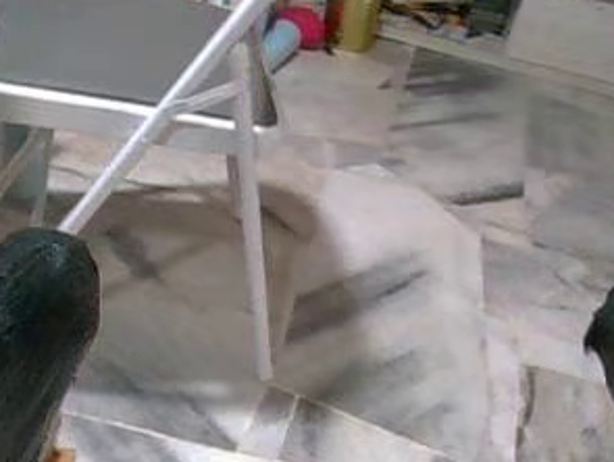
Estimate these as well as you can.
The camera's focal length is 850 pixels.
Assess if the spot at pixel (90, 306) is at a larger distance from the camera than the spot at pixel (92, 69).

no

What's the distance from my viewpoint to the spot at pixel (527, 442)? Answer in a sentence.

The distance from the camera to the spot at pixel (527, 442) is 1195 millimeters.

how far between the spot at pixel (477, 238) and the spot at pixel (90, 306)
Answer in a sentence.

The Euclidean distance from the spot at pixel (477, 238) to the spot at pixel (90, 306) measures 1538 millimeters.

